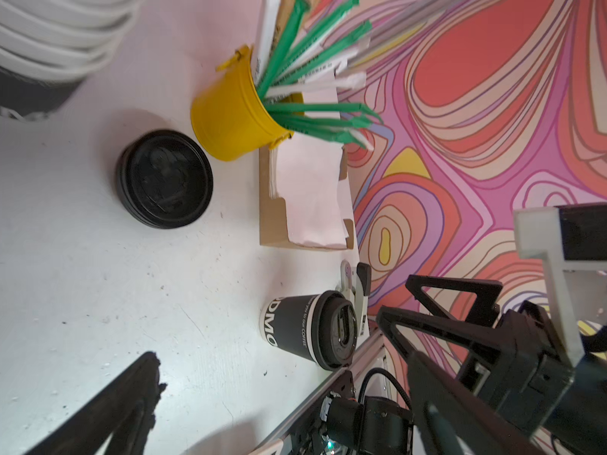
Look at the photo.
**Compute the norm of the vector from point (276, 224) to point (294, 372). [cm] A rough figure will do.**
Estimated: 23cm.

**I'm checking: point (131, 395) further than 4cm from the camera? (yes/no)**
Yes.

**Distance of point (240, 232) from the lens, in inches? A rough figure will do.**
Somewhere near 14in.

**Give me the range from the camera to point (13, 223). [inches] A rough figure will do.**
That's 7in.

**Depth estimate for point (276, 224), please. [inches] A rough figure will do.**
15in, roughly.

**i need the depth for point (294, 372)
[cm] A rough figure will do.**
Point (294, 372) sits about 41cm away.

